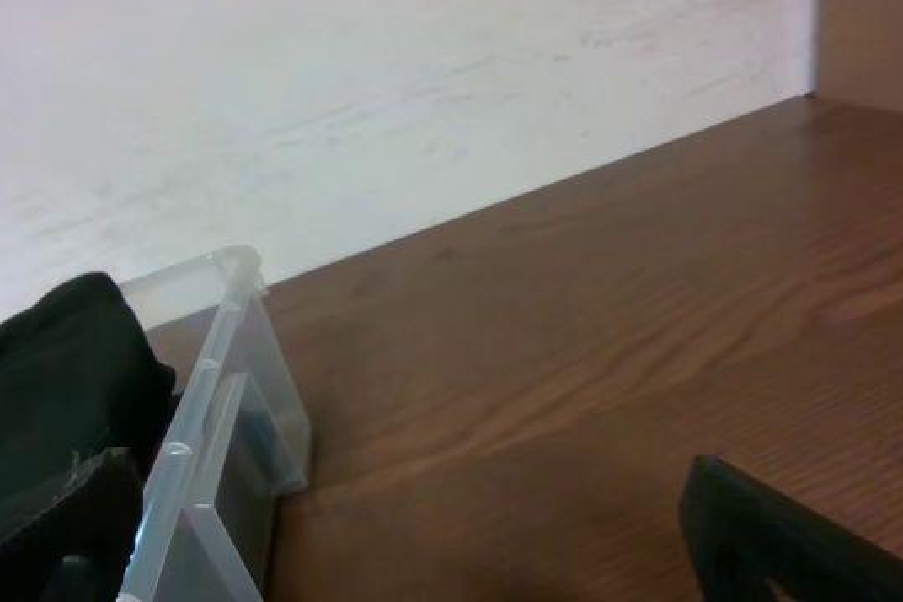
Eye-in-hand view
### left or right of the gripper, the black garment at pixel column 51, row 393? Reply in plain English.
That's left.

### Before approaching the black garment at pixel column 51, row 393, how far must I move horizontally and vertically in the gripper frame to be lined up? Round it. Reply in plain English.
Go 18 cm left and 8 cm down.

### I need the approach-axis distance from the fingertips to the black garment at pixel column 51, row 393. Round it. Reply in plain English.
Approximately 15 cm.

